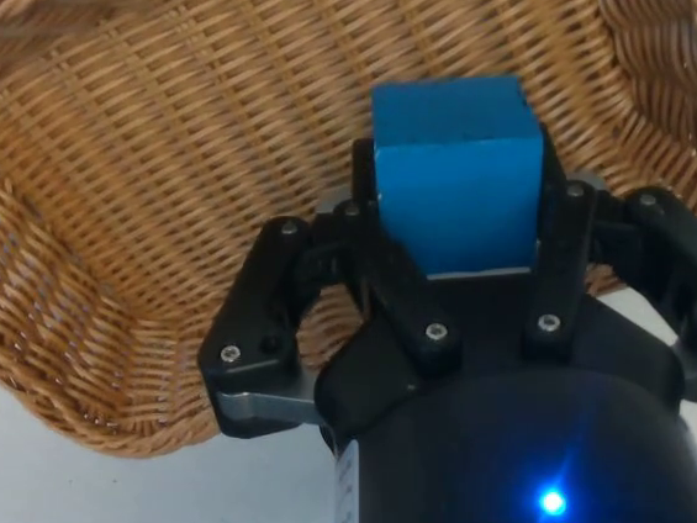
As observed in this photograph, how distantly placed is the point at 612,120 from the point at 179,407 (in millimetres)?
217

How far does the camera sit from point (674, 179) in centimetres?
27.2

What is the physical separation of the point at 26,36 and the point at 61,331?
12.6cm

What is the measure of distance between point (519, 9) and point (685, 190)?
8.7cm

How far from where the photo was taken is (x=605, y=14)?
0.861 feet

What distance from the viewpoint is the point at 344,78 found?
0.281 metres

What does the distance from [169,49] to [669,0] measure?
0.557ft

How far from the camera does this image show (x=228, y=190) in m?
0.311

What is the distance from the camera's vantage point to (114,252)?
13.01 inches

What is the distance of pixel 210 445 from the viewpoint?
0.429 metres

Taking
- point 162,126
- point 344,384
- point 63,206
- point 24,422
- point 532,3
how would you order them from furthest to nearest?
point 24,422, point 63,206, point 162,126, point 532,3, point 344,384

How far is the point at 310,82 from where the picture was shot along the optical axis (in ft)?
0.931

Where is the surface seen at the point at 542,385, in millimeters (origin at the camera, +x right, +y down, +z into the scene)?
(31, 20, 118)

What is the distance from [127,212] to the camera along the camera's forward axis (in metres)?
0.318

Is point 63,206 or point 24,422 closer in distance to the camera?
point 63,206

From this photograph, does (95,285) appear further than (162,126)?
Yes

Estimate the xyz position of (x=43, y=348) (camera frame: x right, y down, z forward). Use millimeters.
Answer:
(-126, 36, 316)
